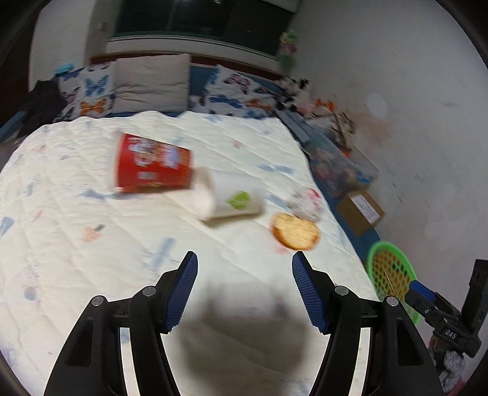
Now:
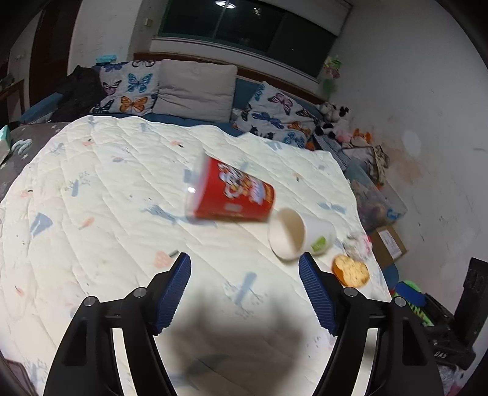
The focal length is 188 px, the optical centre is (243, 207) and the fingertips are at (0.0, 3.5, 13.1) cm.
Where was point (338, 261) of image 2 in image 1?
[278, 221]
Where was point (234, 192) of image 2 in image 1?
[145, 160]
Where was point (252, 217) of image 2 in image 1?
[174, 184]
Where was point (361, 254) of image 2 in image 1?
[308, 210]
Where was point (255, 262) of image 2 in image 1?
[175, 227]
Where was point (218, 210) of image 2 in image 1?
[135, 180]
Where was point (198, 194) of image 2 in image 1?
[114, 169]
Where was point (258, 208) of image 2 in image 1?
[174, 173]
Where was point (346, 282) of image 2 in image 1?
[291, 243]
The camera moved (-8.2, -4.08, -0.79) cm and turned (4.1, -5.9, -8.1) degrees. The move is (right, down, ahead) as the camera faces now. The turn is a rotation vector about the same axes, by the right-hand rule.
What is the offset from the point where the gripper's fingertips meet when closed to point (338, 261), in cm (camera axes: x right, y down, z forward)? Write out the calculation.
In image 1: (278, 221)
Lens distortion: too large to triangulate
Depth by eye ≈ 26.6 cm
Right of the camera ≈ 15.3 cm
Down from the camera ≈ 8.8 cm
From the fingertips = (right, down, depth) - fingertips = (15.3, 8.8, 26.6) - (0.0, 3.5, 13.1) = (15.3, 5.3, 13.5) cm
Is that point where the fingertips would close? no
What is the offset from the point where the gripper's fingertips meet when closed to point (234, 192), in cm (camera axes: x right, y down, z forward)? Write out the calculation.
In image 1: (145, 160)
Lens distortion: too large to triangulate
Depth by eye ≈ 23.2 cm
Right of the camera = (x - centre x) × depth / focal length = (234 - 243) × 23.2 / 188 = -1.1 cm
Down from the camera = (y - centre y) × depth / focal length = (192 - 207) × 23.2 / 188 = -1.9 cm
From the fingertips = (right, down, depth) - fingertips = (-1.1, -1.9, 23.2) - (0.0, 3.5, 13.1) = (-1.1, -5.4, 10.1) cm
Is that point where the fingertips would close? no
